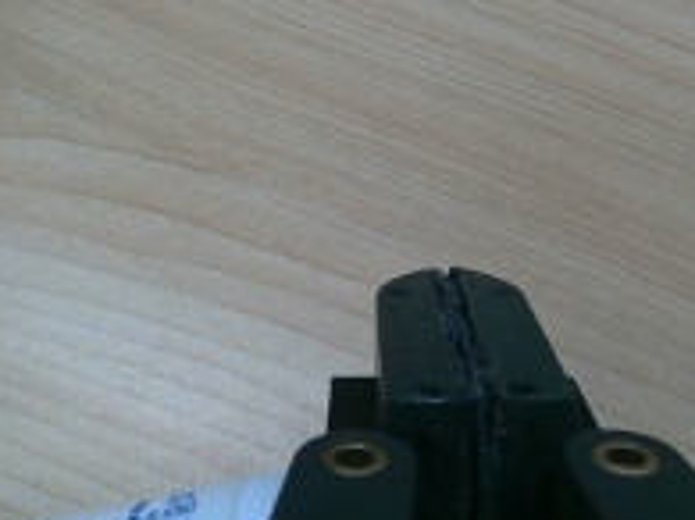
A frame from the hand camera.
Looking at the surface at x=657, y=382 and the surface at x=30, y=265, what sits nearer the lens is the surface at x=657, y=382.
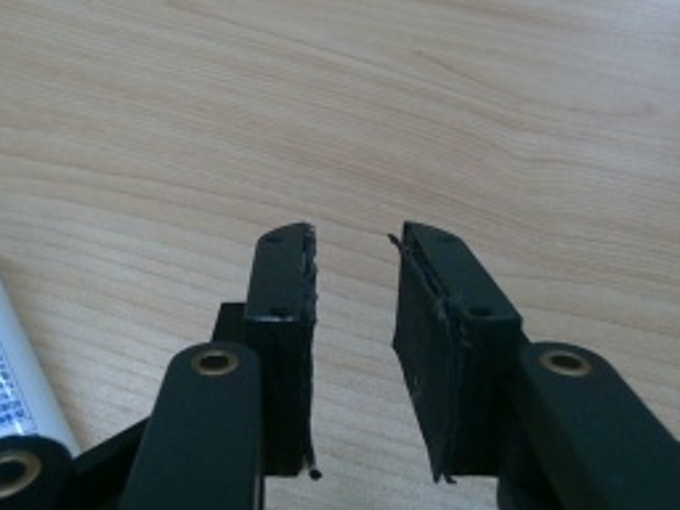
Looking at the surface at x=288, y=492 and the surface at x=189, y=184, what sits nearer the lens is the surface at x=288, y=492.
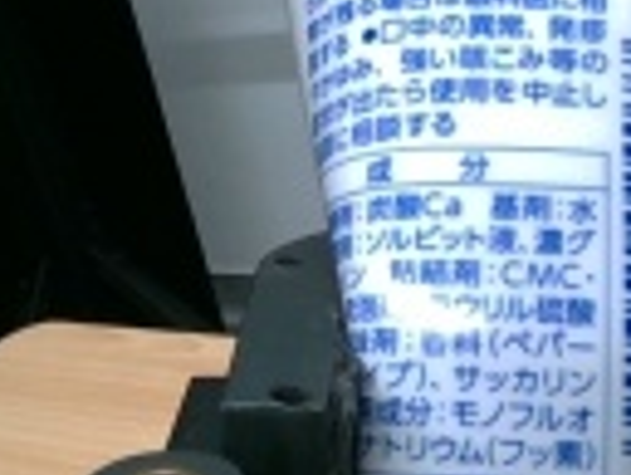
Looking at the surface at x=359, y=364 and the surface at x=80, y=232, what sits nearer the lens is the surface at x=359, y=364.
